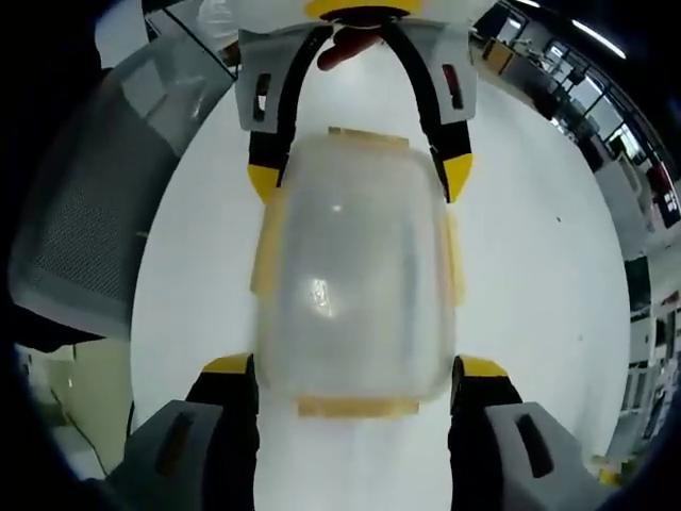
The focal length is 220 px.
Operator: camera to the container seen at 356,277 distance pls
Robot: roughly 16.2 centimeters
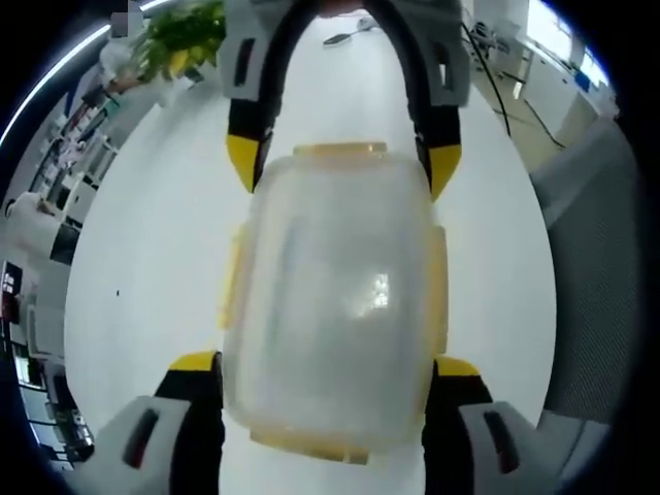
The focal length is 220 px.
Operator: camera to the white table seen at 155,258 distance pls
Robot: roughly 23.0 centimeters
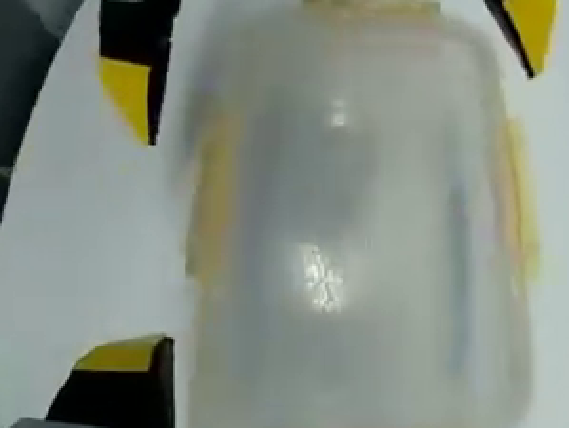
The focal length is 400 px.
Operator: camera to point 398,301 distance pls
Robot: roughly 18.6 centimeters
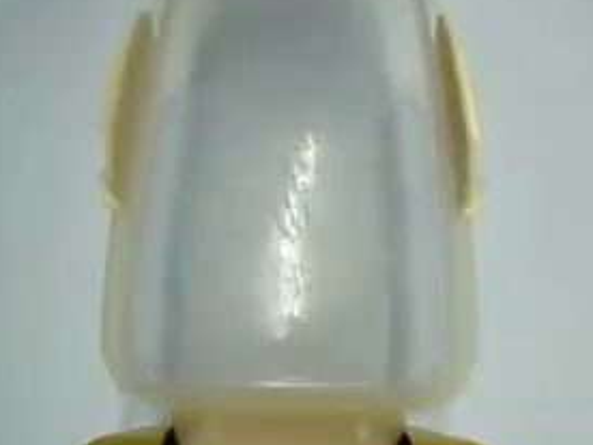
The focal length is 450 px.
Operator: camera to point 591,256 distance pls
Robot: roughly 21.9 centimeters
